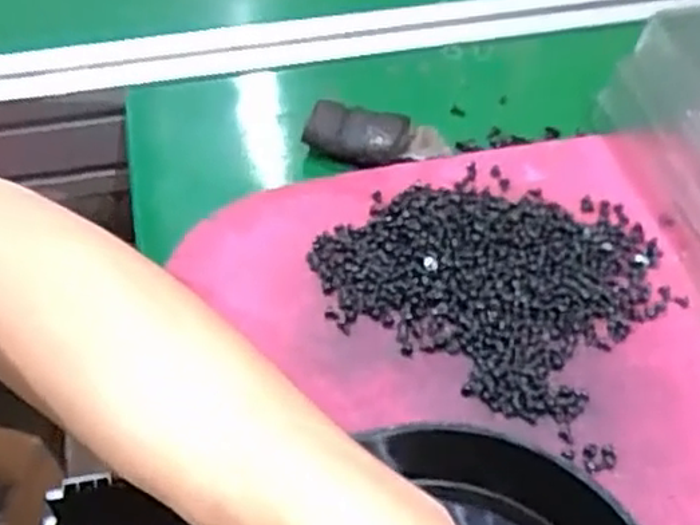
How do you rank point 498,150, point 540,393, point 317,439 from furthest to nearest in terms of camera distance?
point 498,150 > point 540,393 > point 317,439

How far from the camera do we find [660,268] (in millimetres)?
397

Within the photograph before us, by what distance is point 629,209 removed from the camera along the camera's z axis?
0.42m

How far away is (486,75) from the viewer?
0.49m

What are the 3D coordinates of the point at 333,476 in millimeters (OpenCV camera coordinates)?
(-4, 59, 239)

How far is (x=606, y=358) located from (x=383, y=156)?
151 millimetres

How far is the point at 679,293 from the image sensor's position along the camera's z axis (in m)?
0.39

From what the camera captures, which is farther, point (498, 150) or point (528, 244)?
point (498, 150)

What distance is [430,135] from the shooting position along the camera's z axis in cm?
44.9

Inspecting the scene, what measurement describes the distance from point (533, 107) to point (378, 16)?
0.12m

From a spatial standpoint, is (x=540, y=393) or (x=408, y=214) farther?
(x=408, y=214)

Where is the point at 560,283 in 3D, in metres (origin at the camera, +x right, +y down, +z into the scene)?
(0.092, 0.009, 0.383)

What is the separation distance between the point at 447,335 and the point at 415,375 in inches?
0.95

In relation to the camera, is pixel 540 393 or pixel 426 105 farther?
pixel 426 105

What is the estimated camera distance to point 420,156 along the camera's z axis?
44.5 cm

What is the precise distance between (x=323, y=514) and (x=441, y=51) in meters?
0.34

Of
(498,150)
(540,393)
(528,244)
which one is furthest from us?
(498,150)

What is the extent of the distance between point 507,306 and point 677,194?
104 mm

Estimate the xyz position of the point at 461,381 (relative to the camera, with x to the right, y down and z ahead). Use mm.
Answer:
(46, 49, 355)

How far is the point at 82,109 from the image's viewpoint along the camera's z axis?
1.638 feet

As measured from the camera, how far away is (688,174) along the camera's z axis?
16.20 inches

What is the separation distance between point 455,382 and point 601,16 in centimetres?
30.1

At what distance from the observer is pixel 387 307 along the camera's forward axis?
0.38 metres
